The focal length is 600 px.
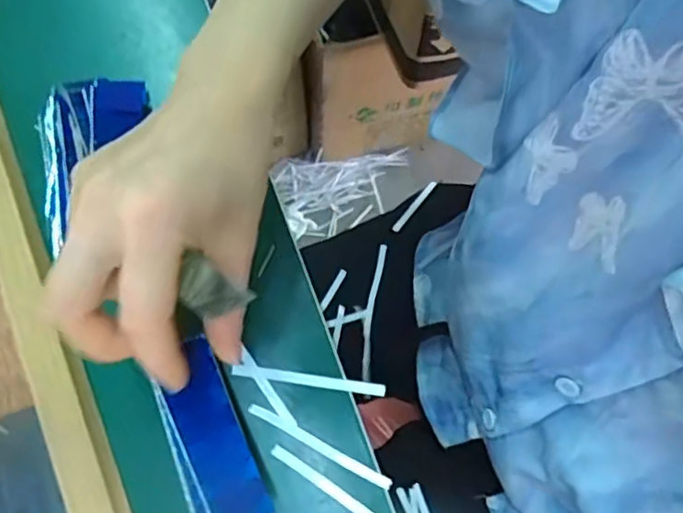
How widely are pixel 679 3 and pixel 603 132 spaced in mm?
53

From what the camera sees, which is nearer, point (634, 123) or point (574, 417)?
point (634, 123)

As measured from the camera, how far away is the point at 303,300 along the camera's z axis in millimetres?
317

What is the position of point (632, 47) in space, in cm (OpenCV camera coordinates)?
(9.9, -7.1, 20.5)

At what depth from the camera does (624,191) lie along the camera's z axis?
24.7cm

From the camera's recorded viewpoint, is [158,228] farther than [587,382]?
No

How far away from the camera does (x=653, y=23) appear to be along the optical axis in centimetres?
20.0

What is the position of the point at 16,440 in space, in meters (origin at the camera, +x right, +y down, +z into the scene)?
(-0.157, 0.089, 0.284)

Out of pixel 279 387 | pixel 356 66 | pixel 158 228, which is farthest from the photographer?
pixel 356 66

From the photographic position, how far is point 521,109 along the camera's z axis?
27.6cm

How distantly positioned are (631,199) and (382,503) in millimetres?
179

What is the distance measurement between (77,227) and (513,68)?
0.630 ft

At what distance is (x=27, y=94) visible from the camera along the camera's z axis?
0.338 metres

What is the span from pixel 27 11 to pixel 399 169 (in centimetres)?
83.0

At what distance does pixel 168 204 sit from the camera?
8.45 inches

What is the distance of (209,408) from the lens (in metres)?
0.268

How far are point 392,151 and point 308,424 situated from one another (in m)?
0.882

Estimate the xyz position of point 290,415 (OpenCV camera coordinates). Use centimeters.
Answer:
(-2.6, 7.9, 29.7)

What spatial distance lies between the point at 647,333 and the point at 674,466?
2.43 inches

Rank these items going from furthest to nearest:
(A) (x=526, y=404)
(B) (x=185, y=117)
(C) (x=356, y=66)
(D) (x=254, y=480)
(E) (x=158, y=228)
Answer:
(C) (x=356, y=66), (A) (x=526, y=404), (D) (x=254, y=480), (B) (x=185, y=117), (E) (x=158, y=228)

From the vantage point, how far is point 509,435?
34.9cm

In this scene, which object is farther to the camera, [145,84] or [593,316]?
[145,84]

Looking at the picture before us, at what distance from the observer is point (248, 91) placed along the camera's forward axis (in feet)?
0.808
